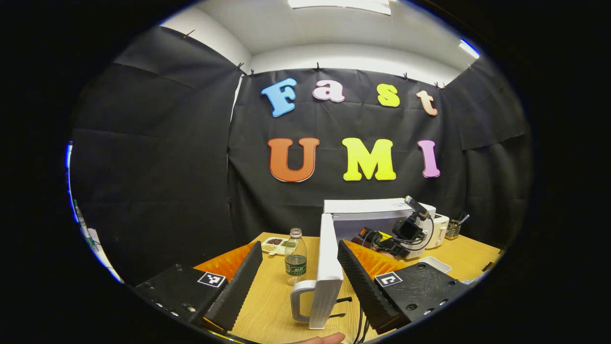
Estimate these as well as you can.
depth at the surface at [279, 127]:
36 in
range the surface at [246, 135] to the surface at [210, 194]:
18 in
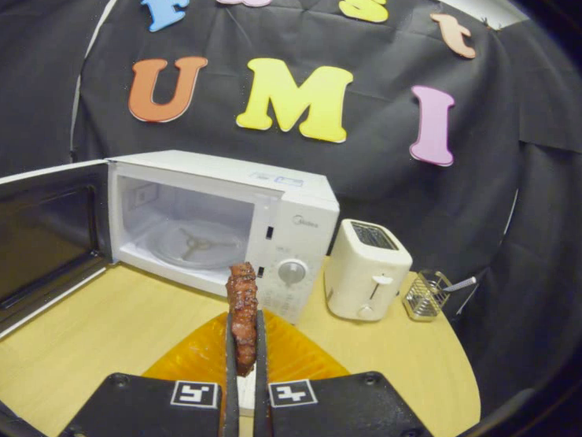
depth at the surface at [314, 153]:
30 in
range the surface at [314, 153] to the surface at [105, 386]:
31 in
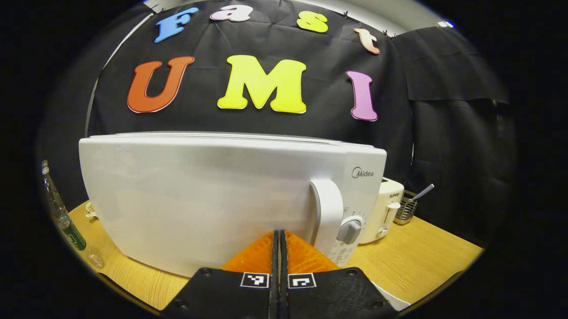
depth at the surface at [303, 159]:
5 in
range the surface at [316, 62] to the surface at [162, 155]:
29 in
